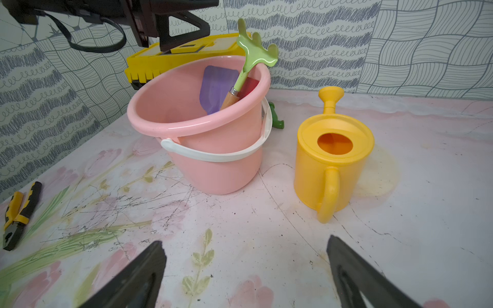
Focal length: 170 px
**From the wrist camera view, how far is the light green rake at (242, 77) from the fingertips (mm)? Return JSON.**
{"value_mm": 252}

